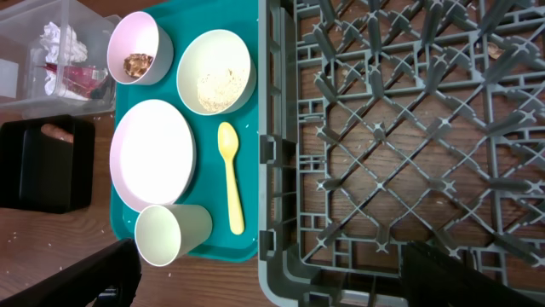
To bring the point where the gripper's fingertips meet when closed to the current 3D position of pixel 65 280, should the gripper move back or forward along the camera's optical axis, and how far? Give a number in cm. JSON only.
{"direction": "back", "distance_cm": 3.1}

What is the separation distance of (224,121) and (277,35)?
152 millimetres

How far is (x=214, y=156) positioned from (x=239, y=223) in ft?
0.352

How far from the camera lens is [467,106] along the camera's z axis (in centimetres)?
29.0

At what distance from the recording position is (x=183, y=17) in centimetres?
46.5

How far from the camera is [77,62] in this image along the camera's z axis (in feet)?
1.495

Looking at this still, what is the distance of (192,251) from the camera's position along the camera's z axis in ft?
1.348

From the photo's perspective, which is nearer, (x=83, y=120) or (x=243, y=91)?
(x=243, y=91)

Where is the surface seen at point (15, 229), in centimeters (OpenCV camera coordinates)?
(-59.4, 18.1, 64.0)

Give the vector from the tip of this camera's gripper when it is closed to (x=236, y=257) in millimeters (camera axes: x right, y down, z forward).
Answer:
(-46, 110, 284)

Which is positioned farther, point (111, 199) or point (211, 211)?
point (111, 199)

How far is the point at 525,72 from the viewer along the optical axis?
271mm

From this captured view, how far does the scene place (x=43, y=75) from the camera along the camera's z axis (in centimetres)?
61.5

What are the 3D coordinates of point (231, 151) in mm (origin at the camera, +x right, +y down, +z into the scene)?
(-55, -1, 397)

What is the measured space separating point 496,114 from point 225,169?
331 millimetres

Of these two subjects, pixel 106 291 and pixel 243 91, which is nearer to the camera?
pixel 106 291

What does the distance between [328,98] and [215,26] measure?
23.3 cm

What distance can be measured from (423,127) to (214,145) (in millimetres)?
281

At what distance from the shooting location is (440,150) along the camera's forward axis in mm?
301

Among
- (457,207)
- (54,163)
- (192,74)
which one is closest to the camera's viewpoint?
(457,207)

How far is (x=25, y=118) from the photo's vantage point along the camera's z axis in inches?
25.13

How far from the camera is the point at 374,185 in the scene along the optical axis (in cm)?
32.3

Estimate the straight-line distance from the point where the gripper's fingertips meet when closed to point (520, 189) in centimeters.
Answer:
22.5

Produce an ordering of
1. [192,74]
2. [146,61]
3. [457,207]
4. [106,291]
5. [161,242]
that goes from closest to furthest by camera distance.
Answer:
[106,291], [457,207], [161,242], [192,74], [146,61]

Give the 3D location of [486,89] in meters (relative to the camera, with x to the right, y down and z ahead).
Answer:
(0.221, -0.064, 0.279)

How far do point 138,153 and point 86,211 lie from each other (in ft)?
0.605

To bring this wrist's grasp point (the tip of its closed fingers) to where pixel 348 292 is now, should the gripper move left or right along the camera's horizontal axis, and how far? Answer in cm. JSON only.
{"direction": "right", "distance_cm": 7.7}
